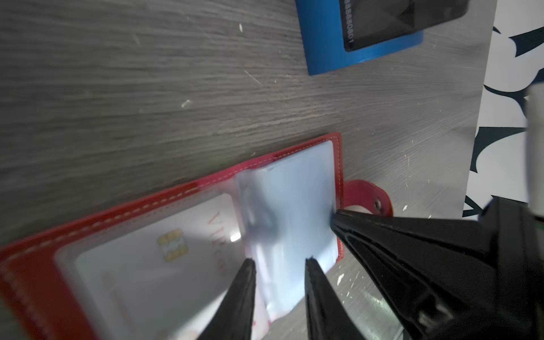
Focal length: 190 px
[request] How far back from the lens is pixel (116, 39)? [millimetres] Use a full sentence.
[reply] From where the picture was taken, pixel (116, 39) is about 64 mm away.
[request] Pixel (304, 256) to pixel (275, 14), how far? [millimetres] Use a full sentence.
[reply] From pixel (304, 256) to pixel (275, 14) it is 128 mm.
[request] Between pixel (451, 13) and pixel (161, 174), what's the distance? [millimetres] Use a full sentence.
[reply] The Euclidean distance from pixel (451, 13) to pixel (161, 174) measures 140 mm.
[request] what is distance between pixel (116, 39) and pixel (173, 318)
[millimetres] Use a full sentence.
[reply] The straight-line distance between pixel (116, 39) and pixel (173, 318) is 103 mm.
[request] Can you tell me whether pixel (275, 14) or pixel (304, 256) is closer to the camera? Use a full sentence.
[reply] Comparing pixel (275, 14) and pixel (304, 256), the smaller distance from the camera belongs to pixel (275, 14).
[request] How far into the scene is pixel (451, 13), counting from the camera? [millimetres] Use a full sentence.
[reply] The camera is separated from pixel (451, 13) by 83 mm.
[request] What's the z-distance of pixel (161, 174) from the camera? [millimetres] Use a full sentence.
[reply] The z-distance from the camera to pixel (161, 174) is 78 mm.
